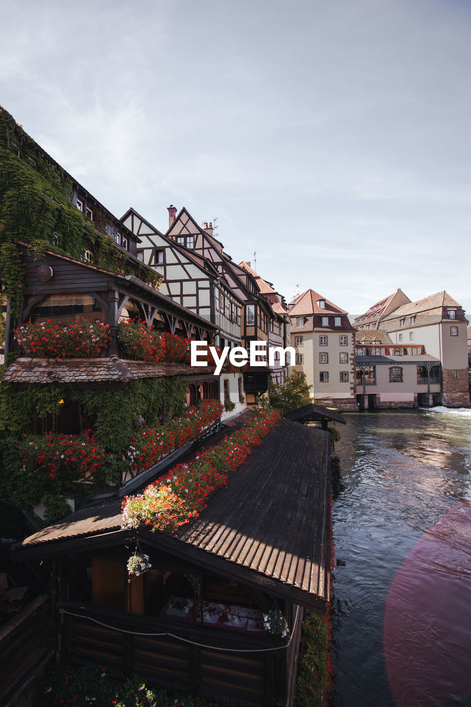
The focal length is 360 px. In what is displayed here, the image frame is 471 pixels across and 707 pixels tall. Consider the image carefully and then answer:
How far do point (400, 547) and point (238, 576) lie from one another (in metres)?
10.5

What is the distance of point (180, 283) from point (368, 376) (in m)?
33.8

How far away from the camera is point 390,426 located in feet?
116

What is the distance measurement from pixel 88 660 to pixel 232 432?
10625mm

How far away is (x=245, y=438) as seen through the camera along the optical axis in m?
13.5

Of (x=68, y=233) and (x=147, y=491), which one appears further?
(x=68, y=233)

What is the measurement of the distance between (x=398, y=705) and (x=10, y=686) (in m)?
7.26

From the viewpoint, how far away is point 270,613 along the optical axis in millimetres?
5793

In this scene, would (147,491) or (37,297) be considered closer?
(147,491)

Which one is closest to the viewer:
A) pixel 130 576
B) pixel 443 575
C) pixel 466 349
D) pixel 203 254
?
pixel 130 576

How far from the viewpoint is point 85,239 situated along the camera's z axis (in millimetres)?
12797

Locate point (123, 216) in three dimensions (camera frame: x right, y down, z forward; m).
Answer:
(-6.42, -7.83, 20.88)

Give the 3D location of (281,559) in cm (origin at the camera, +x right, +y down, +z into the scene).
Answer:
(79, 352, 623)

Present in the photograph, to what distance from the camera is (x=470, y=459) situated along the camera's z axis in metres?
23.8

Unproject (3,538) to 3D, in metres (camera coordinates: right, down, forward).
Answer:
(-5.84, 4.65, 9.15)

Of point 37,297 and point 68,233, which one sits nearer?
point 37,297

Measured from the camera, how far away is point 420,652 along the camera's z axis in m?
8.59

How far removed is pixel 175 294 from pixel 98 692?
16.7 metres

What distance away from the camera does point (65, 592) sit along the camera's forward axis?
23.6 feet

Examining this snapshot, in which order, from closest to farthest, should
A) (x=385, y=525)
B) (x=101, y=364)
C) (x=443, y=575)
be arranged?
(x=101, y=364)
(x=443, y=575)
(x=385, y=525)

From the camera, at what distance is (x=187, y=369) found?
1359 cm

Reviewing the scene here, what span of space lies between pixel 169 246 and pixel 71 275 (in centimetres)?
1177

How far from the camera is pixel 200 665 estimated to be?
243 inches
